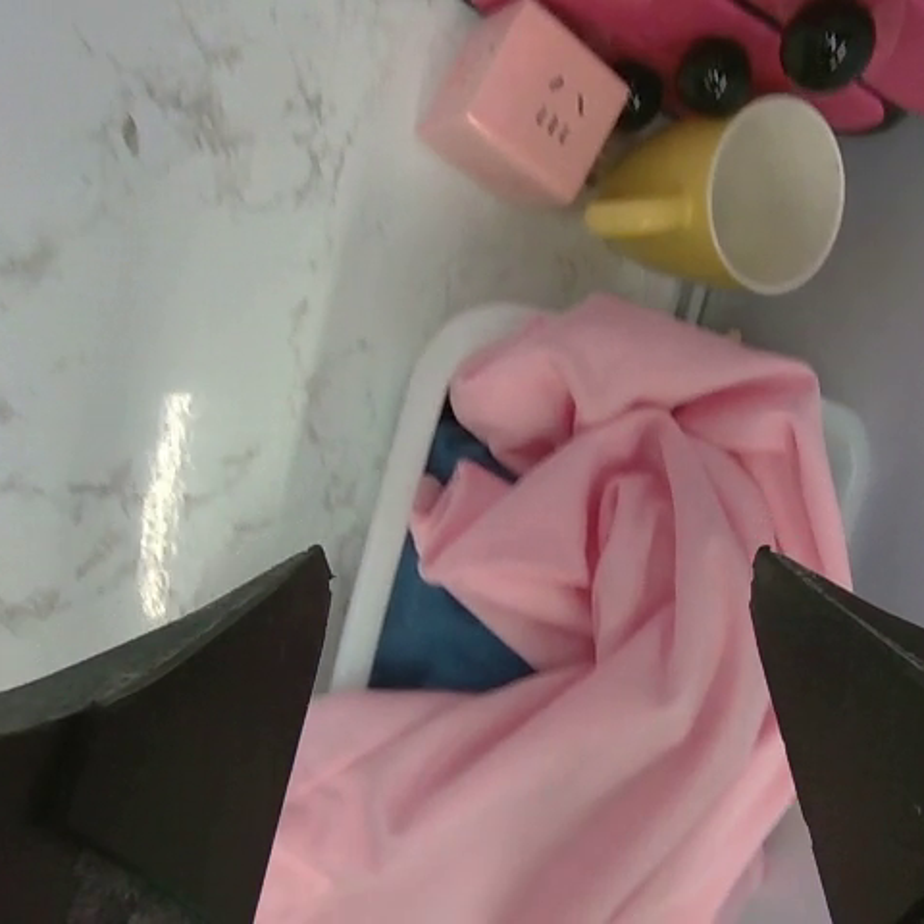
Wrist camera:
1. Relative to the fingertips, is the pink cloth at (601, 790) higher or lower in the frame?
lower
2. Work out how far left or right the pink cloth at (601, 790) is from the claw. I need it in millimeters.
right: 22
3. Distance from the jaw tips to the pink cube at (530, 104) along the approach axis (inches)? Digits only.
9.0
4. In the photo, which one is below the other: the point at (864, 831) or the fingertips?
the point at (864, 831)
